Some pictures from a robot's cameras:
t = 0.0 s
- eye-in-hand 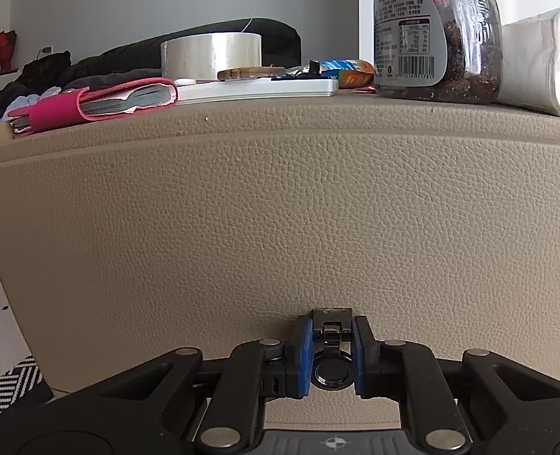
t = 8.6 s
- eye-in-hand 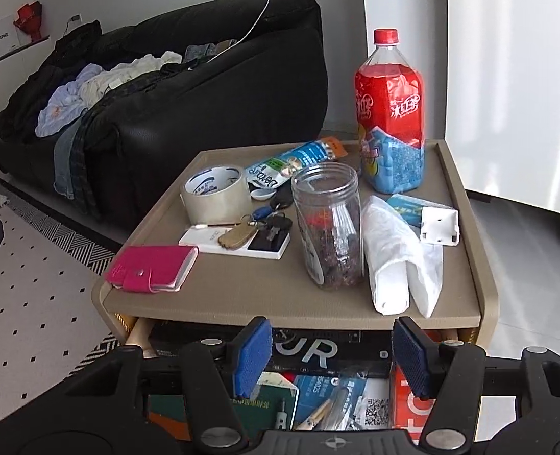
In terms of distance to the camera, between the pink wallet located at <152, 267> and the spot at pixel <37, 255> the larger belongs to the spot at pixel <37, 255>.
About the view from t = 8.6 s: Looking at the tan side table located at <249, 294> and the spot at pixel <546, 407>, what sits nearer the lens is the spot at pixel <546, 407>.
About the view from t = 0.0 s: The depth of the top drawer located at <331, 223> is 14.7 cm.
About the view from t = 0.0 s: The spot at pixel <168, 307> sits 17.3 cm from the camera.
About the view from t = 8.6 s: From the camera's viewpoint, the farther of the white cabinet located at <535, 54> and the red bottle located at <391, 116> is the white cabinet.
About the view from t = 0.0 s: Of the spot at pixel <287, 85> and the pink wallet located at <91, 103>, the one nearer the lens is the pink wallet located at <91, 103>.
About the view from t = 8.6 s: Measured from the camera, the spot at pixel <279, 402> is 36.3 cm away.
